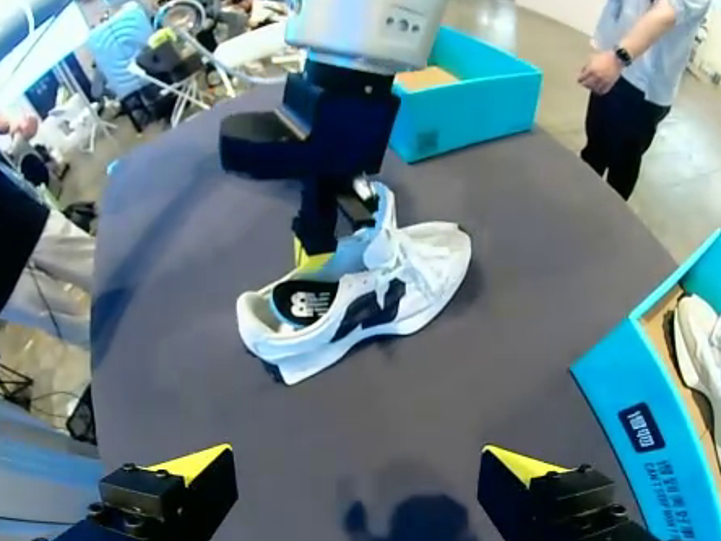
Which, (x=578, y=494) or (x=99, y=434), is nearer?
(x=578, y=494)

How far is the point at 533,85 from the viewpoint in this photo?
0.516 metres

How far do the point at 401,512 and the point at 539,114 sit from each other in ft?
8.137

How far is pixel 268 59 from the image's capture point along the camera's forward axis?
2041mm

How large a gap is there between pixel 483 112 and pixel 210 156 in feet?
1.851

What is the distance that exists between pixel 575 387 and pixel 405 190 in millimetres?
378

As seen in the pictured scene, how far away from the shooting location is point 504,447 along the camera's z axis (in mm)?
310

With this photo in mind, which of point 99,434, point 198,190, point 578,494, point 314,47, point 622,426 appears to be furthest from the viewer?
point 198,190

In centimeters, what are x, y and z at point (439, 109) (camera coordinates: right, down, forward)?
(12.4, -26.3, 50.0)

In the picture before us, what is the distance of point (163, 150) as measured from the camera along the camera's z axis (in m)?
0.767

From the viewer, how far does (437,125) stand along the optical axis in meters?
0.526

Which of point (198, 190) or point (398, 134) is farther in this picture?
point (198, 190)

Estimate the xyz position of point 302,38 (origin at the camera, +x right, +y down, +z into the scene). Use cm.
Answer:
(-3.3, -13.9, 16.6)

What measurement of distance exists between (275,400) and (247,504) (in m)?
0.131

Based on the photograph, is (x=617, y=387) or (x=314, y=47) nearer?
(x=314, y=47)

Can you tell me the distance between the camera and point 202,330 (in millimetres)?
440

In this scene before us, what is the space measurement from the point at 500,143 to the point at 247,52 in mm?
1421

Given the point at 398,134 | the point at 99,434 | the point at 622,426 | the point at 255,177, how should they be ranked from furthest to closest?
the point at 398,134, the point at 99,434, the point at 622,426, the point at 255,177

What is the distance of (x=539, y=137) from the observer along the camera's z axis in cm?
59.7

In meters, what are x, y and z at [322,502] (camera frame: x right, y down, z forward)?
(-0.041, 0.244, 0.301)

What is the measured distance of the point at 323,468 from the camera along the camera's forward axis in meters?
0.322

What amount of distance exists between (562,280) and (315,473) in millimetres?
402

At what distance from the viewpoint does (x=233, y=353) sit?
1.358 feet
